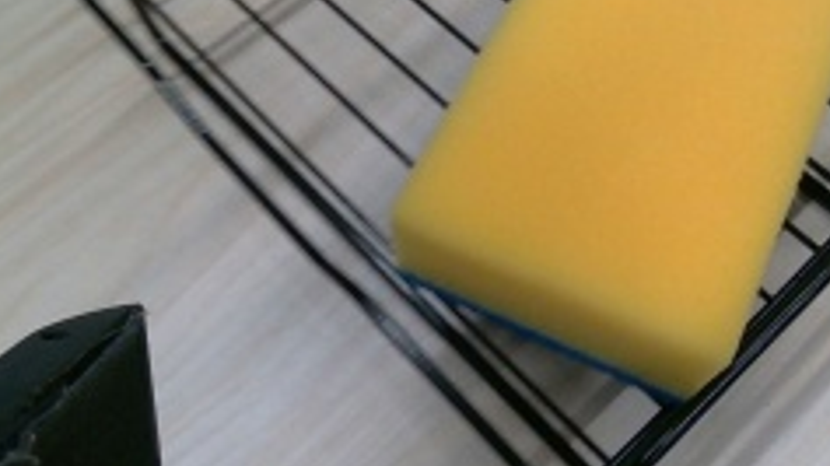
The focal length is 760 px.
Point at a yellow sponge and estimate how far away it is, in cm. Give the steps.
Location: (593, 197)
Edge pixels: (483, 51), (801, 171)
Size in the image = √((801 - 483)² + (171 - 51)²) = 340 px
Physical size ≈ 6.7 cm
Distance = focal length · physical size / size in the image = 760 · 6.7 / 340 = 15.0 cm
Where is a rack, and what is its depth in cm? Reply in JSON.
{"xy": [302, 8], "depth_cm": 25.0}
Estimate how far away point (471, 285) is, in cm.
15.2
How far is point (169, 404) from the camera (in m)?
0.202
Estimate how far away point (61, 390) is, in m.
0.072
